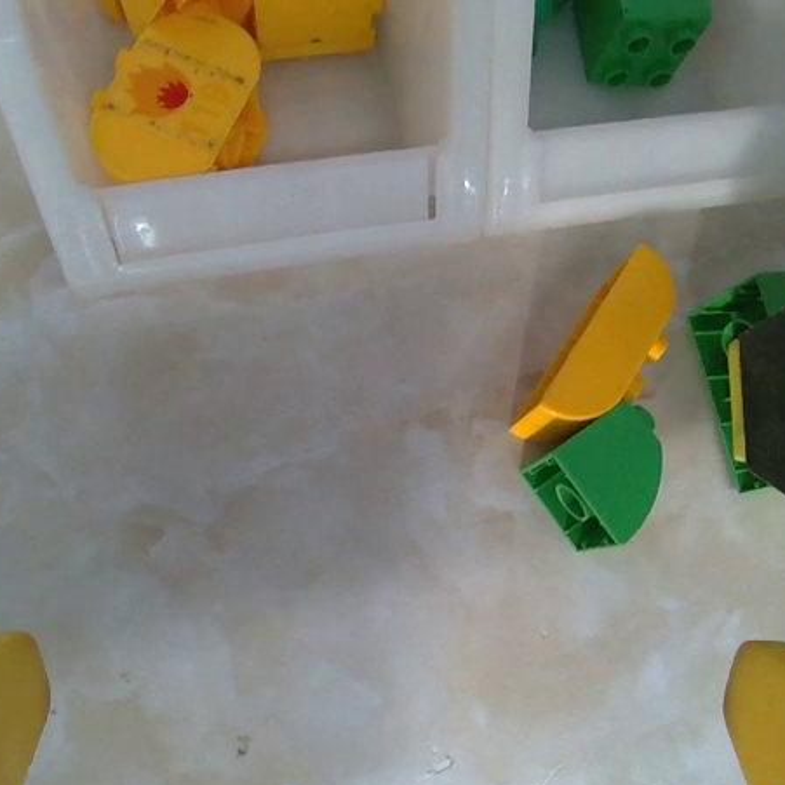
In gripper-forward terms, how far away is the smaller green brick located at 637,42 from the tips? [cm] Still 19.9 cm.
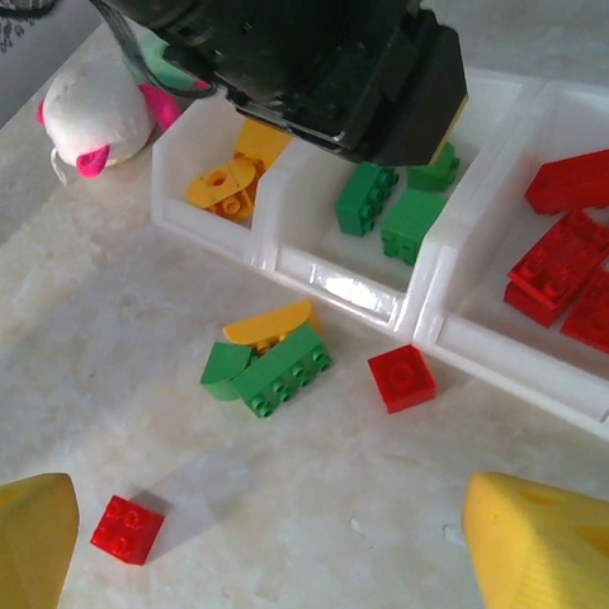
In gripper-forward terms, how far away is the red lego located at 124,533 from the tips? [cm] Still 14.6 cm.
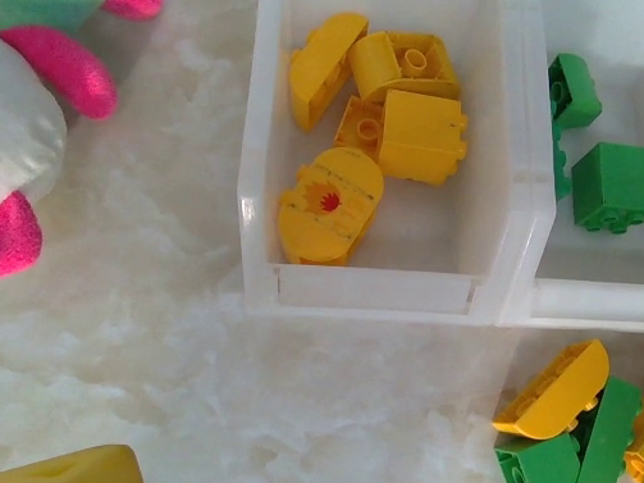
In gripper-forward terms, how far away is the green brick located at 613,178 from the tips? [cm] Still 20.5 cm.
